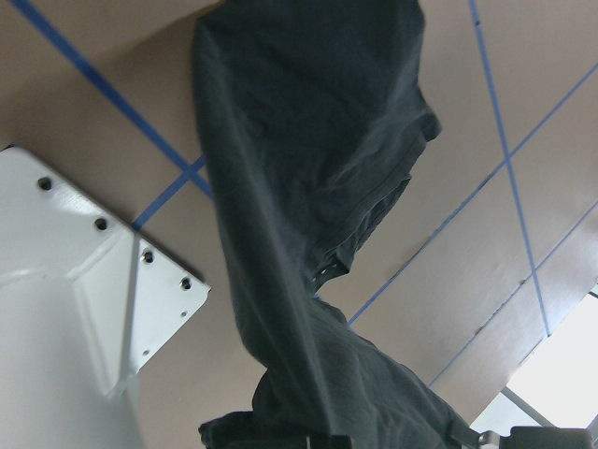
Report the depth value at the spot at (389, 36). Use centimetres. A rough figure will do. Around 49 cm
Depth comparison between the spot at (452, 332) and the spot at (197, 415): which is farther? The spot at (452, 332)
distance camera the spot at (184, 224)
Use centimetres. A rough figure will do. Around 47 cm
